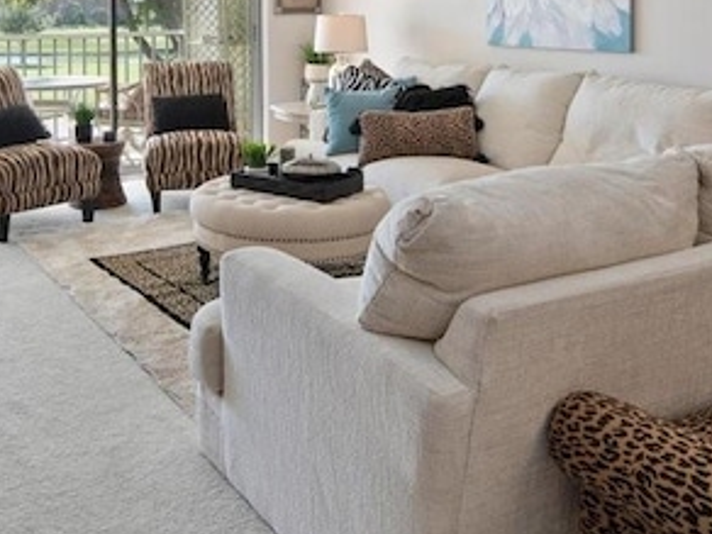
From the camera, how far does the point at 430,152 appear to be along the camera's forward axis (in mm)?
5134

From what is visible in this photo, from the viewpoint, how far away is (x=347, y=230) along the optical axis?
3.94m

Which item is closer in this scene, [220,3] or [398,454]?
[398,454]

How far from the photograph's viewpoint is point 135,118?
691cm

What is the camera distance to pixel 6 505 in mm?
2422

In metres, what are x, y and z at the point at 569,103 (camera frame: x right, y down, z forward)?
(1.10, -0.86, 5.05)

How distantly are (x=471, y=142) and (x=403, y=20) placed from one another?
1.73 m

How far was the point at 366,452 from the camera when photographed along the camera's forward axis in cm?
189

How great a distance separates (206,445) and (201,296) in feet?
4.78

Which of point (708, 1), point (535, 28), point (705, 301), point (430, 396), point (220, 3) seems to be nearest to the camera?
point (430, 396)

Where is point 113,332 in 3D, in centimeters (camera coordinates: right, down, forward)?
(-95, 26, 367)

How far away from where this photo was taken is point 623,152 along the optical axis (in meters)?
4.63

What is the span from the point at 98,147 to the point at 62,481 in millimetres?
3432

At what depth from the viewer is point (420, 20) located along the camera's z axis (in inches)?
253

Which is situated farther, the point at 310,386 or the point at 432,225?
the point at 310,386

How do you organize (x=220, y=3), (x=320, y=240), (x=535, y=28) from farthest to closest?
1. (x=220, y=3)
2. (x=535, y=28)
3. (x=320, y=240)

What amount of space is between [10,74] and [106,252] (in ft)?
5.24

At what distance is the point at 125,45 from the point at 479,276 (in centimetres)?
579

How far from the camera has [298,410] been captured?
213cm

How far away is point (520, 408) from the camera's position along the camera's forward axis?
1797mm

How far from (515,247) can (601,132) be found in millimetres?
3153

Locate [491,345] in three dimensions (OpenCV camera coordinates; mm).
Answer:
(228, 129, 1715)

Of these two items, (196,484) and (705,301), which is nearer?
(705,301)
